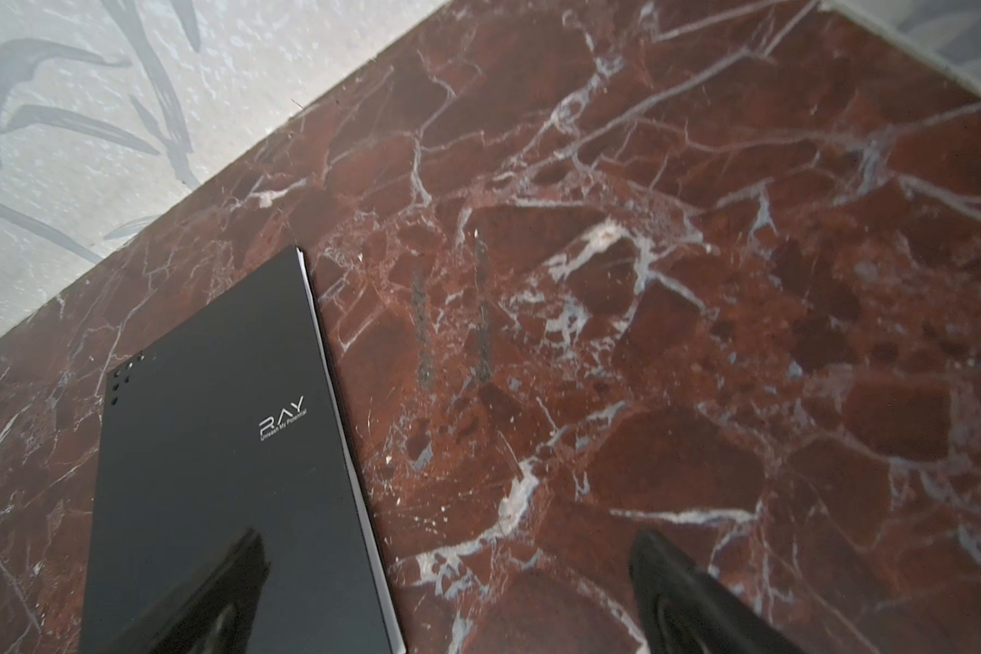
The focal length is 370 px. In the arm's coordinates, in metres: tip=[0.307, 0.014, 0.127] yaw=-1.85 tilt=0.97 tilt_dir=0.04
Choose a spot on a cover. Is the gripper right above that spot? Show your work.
Cover: pixel (214, 457)
Spot straight below the gripper: (533, 530)
Gap right in the picture ≈ -0.246 m
Gap up in the picture ≈ 0.048 m
Picture right, in the arm's axes = (cos(yaw), sin(yaw)) = (cos(-1.85), sin(-1.85)) = (-0.276, -0.961)
Picture up, in the arm's axes = (-sin(yaw), cos(yaw)) = (0.961, -0.276)
Move = gap right · picture right + gap up · picture up = -0.246 · (-0.276, -0.961) + 0.048 · (0.961, -0.276) = (0.114, 0.223) m
New position = tip + move = (0.307, 0.014) + (0.114, 0.223) = (0.421, 0.237) m
Length of the move = √(0.114² + 0.223²) = 0.250 m
Lined up (within 0.02 m)? 0.250 ≥ 0.02, so no
